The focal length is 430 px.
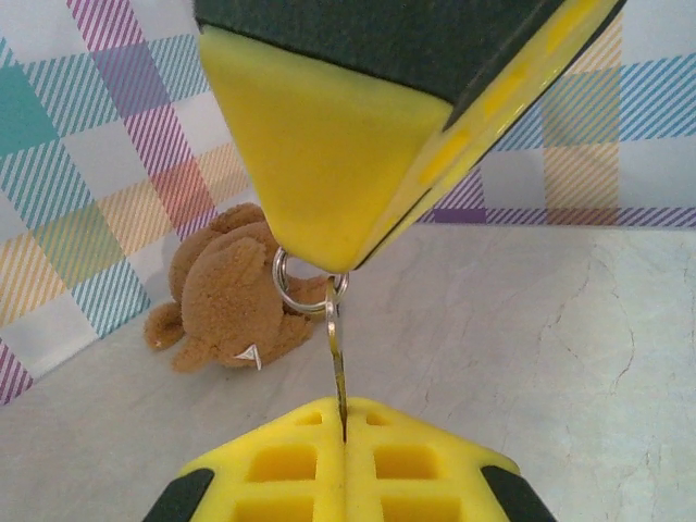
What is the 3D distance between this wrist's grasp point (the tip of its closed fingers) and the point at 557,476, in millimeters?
233

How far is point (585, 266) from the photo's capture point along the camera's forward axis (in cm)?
43.9

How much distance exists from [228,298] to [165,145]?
38.0 cm

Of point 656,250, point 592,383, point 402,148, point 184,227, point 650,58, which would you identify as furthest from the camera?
point 184,227

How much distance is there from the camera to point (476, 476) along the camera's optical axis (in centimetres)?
6.0

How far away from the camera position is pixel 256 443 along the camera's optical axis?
0.232 ft

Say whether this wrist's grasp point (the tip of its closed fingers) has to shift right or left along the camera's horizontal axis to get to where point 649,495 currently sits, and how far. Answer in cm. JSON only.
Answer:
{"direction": "right", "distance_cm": 17.2}

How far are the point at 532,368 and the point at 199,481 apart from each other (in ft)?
1.09

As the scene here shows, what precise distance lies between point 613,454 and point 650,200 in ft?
1.30

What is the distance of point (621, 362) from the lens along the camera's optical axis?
0.32 meters

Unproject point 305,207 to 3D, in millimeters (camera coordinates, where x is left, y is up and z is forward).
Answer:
(6, 8, 64)

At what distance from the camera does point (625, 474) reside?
0.821 ft

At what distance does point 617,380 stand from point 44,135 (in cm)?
65.7

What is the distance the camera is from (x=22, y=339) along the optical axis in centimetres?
51.7

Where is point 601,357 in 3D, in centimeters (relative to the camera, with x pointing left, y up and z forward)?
(-20.3, -7.4, 33.1)

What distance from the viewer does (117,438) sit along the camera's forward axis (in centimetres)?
39.3

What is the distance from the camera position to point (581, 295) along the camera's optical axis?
402 millimetres

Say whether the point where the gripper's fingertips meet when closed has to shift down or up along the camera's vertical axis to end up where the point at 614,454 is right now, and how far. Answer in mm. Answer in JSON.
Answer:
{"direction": "down", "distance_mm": 84}

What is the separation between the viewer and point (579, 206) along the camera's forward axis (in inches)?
22.89

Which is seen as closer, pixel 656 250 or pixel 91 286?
pixel 656 250

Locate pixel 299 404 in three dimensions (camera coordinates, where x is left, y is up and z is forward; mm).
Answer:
(37, -124, 374)

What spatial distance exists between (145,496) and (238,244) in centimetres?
22.0

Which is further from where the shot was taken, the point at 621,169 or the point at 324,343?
the point at 621,169

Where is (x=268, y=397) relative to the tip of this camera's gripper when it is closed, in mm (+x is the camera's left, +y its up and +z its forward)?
(68, -89, 299)

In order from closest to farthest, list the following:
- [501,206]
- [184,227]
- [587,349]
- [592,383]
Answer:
[592,383] → [587,349] → [501,206] → [184,227]

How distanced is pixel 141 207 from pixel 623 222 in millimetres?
672

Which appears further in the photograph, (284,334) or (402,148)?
(284,334)
